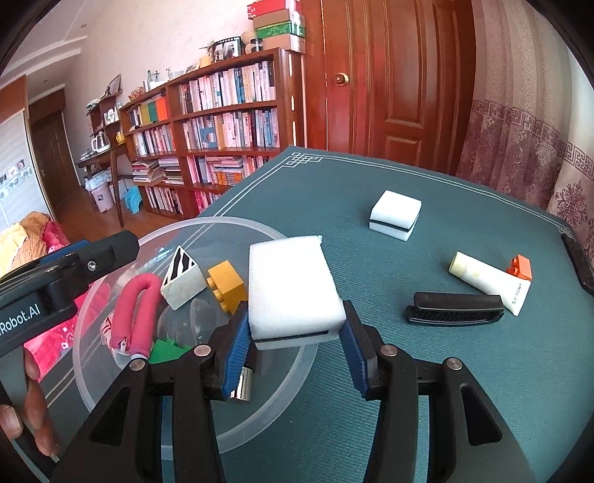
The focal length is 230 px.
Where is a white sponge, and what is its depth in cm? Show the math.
Position in the image: (296, 305)
Opposite edges: (249, 298), (334, 285)
Size in pixels = sqrt((334 - 249)**2 + (298 - 285)**2) = 86 px
True size ~ 4.3 cm
Depth = focal length * true size / size in pixels = 230 * 4.3 / 86 = 11.5 cm
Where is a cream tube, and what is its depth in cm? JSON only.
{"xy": [485, 281], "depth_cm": 15.8}
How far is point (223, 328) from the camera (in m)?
0.09
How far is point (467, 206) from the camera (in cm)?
28.8
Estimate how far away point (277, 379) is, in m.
0.14
